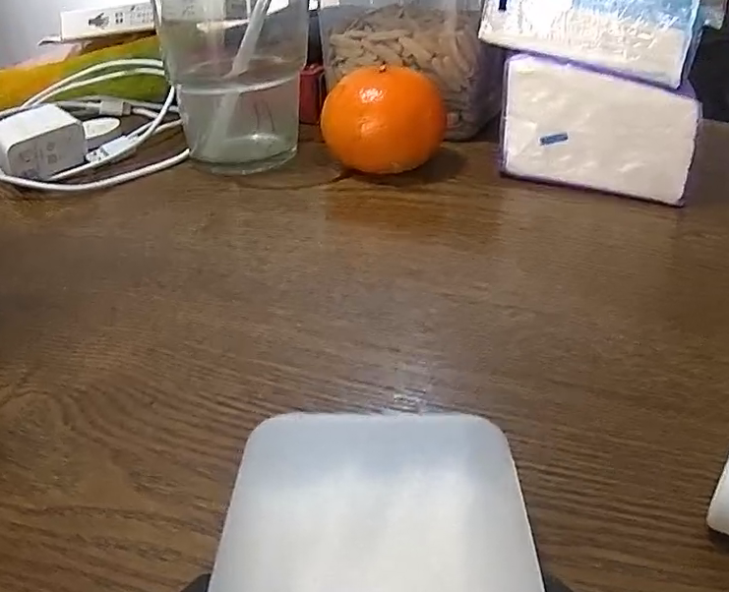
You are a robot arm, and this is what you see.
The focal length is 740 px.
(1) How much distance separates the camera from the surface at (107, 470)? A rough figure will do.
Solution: 21 cm
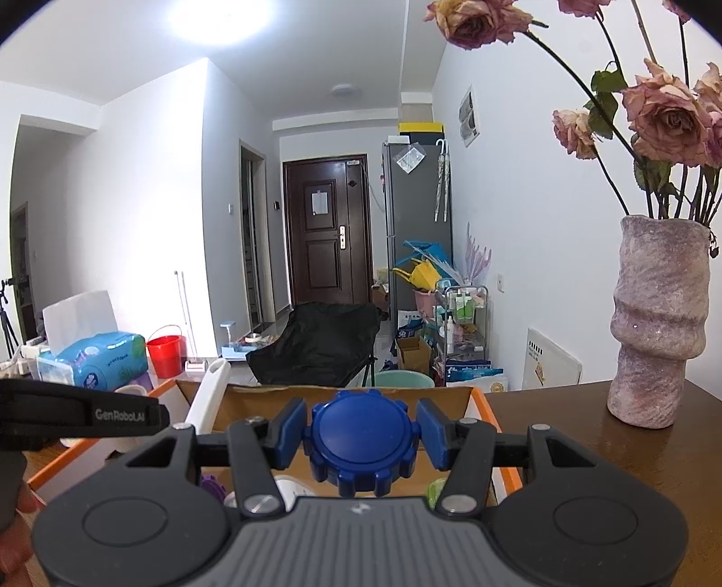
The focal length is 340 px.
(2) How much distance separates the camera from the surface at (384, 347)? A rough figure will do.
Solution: 274 cm
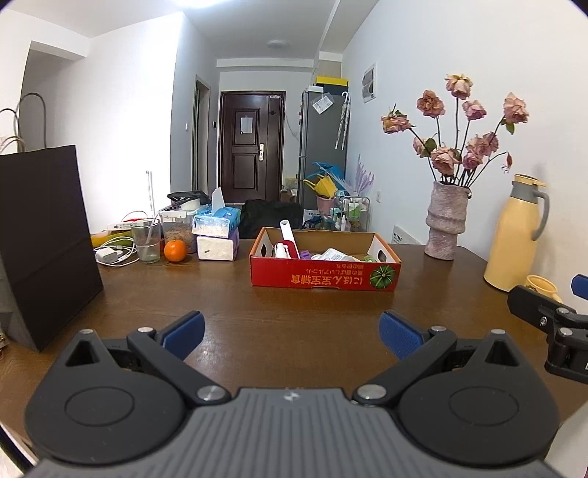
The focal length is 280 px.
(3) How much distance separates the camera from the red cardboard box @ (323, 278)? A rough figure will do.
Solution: 58 cm
